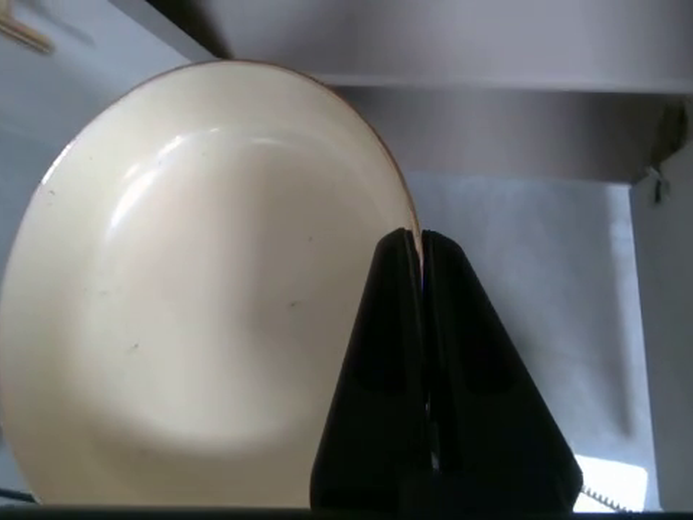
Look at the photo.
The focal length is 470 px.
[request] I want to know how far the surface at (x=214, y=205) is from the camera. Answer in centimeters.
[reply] 18.7 cm.
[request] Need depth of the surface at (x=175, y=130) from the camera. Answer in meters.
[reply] 0.187 m.
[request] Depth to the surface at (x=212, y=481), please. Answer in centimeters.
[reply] 17.1 cm.
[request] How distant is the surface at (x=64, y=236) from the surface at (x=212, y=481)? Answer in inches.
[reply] 4.2 in.
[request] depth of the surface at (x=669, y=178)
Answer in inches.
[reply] 17.8 in.
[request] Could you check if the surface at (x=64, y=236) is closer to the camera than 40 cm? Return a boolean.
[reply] True
